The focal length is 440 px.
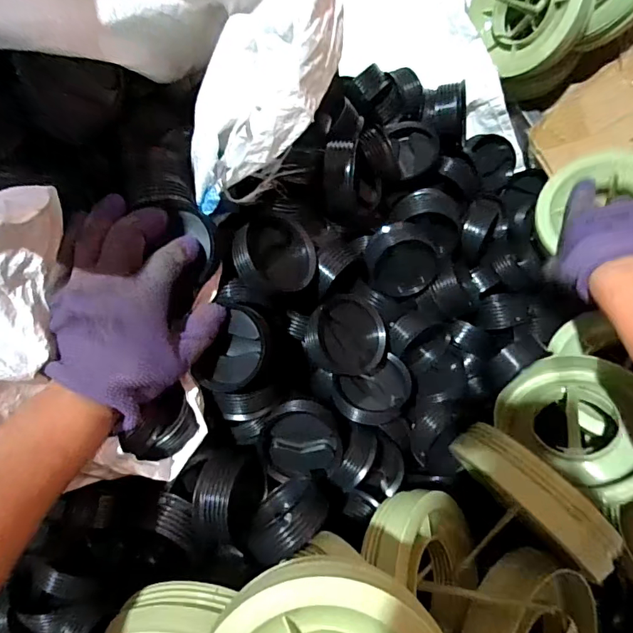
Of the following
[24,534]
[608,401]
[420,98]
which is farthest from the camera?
[420,98]

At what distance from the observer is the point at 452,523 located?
0.363 m

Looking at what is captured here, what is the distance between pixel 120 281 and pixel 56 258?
49mm

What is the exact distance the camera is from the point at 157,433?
0.331 meters

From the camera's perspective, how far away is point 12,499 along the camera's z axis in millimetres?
226

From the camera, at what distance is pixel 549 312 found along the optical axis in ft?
1.722

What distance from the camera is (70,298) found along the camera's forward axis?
0.289 meters

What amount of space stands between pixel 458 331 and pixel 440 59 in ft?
1.035

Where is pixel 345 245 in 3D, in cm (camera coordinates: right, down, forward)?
(2.8, -6.8, 42.2)

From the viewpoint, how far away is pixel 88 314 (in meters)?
0.290

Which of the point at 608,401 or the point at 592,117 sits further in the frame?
the point at 592,117

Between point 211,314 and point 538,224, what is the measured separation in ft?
1.192

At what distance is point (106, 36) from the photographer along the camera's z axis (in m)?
0.304

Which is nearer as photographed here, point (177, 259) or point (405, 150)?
point (177, 259)

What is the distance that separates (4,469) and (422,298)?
36.0 cm

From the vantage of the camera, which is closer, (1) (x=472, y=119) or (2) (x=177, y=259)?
(2) (x=177, y=259)

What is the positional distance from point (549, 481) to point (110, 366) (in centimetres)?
31.0

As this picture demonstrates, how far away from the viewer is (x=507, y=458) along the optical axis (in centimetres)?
32.1

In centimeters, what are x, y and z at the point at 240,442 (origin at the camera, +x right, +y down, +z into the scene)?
(-6.8, 11.2, 39.3)

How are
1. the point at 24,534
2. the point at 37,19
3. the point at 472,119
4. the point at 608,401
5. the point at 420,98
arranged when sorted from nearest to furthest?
the point at 24,534
the point at 37,19
the point at 608,401
the point at 420,98
the point at 472,119

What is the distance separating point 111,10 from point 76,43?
33 millimetres

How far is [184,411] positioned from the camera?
34.6cm

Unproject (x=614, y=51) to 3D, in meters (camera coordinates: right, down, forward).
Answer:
(0.338, -0.301, 0.502)
